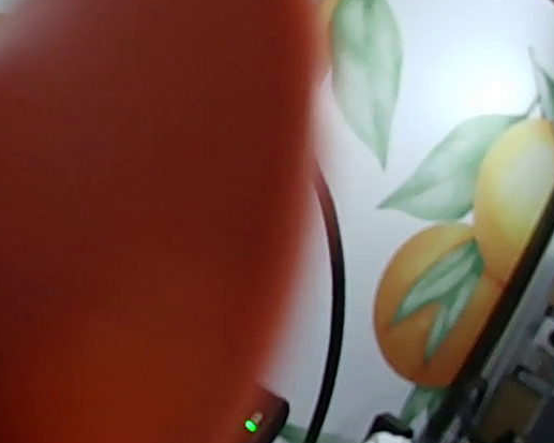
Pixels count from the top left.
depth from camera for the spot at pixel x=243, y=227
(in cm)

5 cm

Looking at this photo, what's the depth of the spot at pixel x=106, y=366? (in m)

0.05 m

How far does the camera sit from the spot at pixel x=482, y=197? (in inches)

32 in

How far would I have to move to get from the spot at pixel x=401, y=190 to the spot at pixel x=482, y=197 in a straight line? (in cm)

11 cm

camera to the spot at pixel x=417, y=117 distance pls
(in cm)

77 cm

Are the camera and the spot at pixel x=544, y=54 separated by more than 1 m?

no

